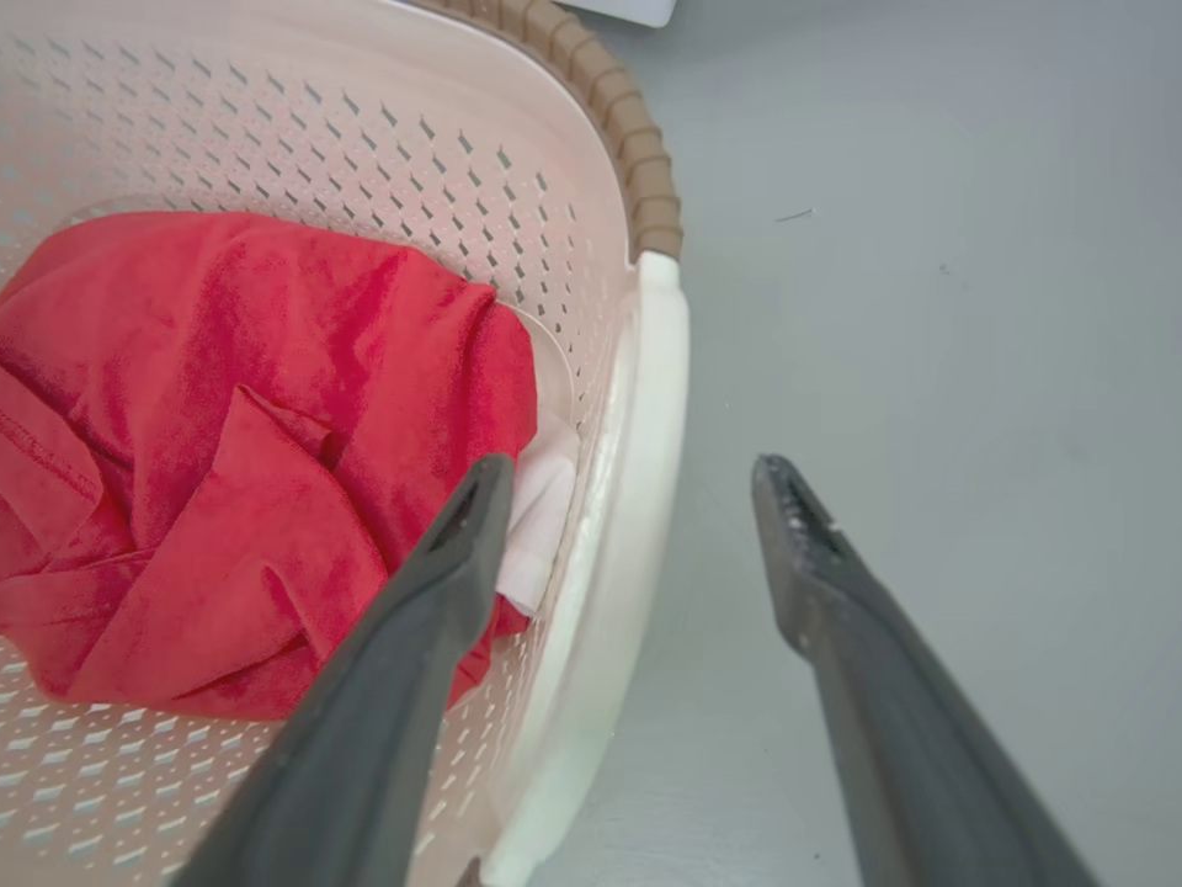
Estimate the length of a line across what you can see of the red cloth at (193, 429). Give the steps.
Real span: about 17.7 cm
Edge pixels: (10, 638), (360, 240)
Span in the image = sqrt((360 - 10)^2 + (638 - 240)^2) = 530 px
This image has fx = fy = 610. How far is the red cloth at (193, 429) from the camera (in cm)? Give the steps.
Depth = focal length * real span / span in the image = 610 * 17.7 / 530 = 20.4 cm
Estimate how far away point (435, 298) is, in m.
0.241
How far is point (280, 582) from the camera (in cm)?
19.8
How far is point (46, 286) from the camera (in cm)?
20.2
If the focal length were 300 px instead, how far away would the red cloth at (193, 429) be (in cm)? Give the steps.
Depth = focal length * real span / span in the image = 300 * 17.7 / 530 = 10.0 cm
